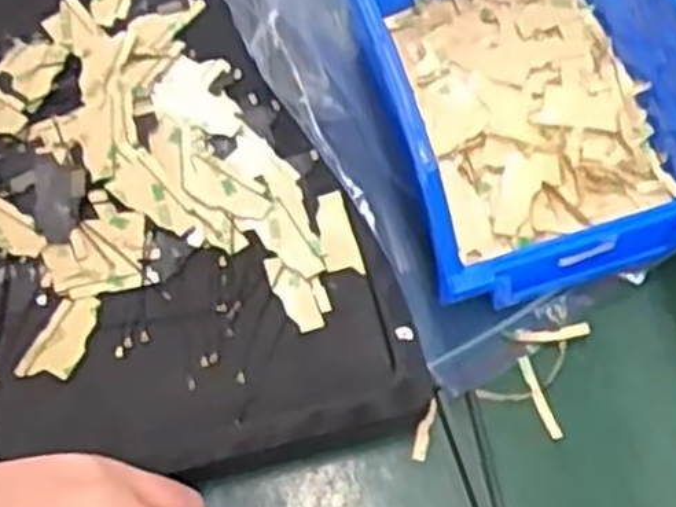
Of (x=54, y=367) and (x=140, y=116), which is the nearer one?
(x=54, y=367)

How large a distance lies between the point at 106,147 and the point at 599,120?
0.593 feet

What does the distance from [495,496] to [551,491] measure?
0.74 inches

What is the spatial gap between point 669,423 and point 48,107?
0.260 metres

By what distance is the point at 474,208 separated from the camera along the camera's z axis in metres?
0.359

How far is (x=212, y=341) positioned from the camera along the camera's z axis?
34.2 cm

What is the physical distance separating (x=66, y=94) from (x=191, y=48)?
0.173 feet

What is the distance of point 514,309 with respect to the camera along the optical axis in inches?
13.83

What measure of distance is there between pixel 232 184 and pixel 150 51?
7.3cm

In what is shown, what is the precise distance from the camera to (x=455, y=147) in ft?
1.189

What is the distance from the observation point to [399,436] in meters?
0.333

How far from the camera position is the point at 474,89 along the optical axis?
1.214 feet

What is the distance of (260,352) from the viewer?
33.9 centimetres

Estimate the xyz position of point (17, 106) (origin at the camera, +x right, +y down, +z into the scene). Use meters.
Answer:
(-0.125, -0.057, 0.390)

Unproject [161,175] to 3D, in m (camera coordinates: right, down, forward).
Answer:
(-0.065, -0.029, 0.368)

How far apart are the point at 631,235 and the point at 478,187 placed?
58 mm

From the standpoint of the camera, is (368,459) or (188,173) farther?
(188,173)

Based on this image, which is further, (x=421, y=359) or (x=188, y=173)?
(x=188, y=173)

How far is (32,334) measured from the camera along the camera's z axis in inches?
13.65

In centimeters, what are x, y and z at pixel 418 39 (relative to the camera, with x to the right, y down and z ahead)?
(3.1, -8.2, 38.9)

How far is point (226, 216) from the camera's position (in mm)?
362
